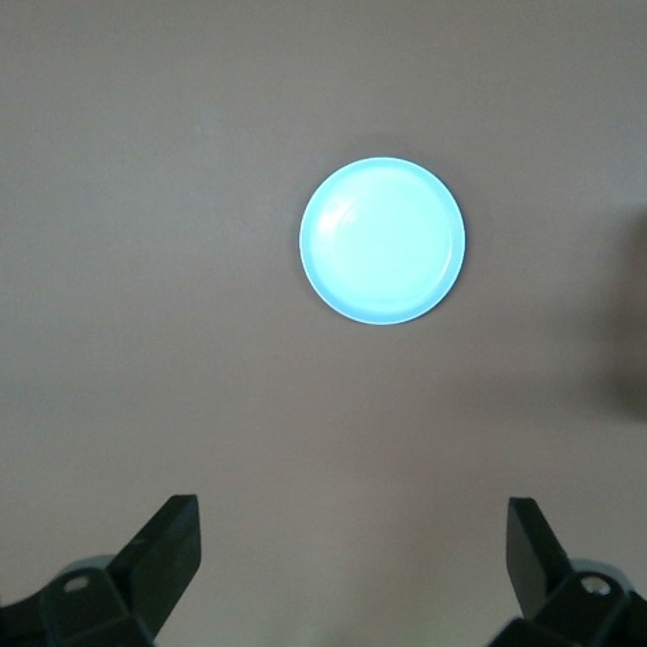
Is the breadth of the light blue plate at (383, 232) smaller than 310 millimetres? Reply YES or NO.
YES.
